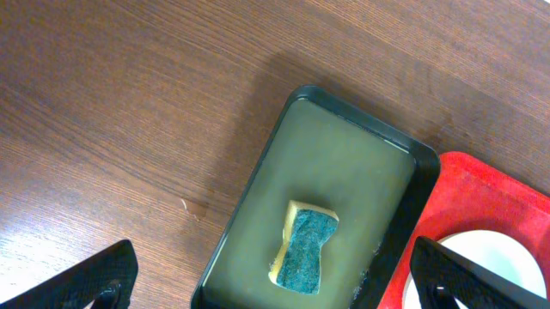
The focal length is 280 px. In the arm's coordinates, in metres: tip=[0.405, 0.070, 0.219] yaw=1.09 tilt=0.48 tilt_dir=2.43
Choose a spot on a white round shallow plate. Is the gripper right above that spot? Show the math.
White round shallow plate: pixel (490, 248)
Where the gripper would land: (251, 186)
Gap right in the picture: about 0.306 m
Gap up in the picture: about -0.082 m
Picture right, in the arm's axes = (cos(yaw), sin(yaw)) = (cos(1.09), sin(1.09)) = (0.462, 0.887)
Picture up, in the arm's axes = (-sin(yaw), cos(yaw)) = (-0.887, 0.462)
Move = gap right * picture right + gap up * picture up = 0.306 * (0.462, 0.887) + (-0.082) * (-0.887, 0.462) = (0.214, 0.234) m
New position = tip + move = (0.405, 0.070) + (0.214, 0.234) = (0.619, 0.304) m
Distance to move = sqrt(0.214^2 + 0.234^2) = 0.317 m
Lined up (within 0.02 m)? 0.317 >= 0.02, so no
